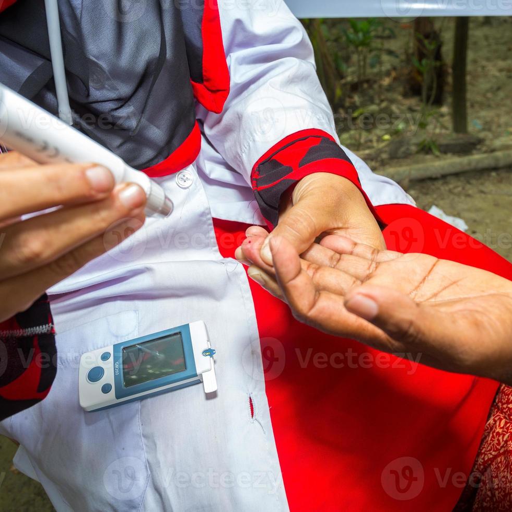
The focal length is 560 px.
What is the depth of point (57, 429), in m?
0.32
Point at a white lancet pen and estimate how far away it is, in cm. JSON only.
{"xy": [33, 129], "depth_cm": 24.5}
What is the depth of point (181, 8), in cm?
39.2
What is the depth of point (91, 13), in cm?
35.3
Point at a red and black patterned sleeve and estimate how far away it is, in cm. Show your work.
Position in the image: (298, 167)
Endpoints: (253, 187), (342, 150)
Span in pixels = √((342 − 253)² + (187 − 150)²) = 96 px
Real span ≈ 6.6 cm
Distance = focal length × real span ÷ span in pixels = 560 × 6.6 ÷ 96 = 38.5 cm
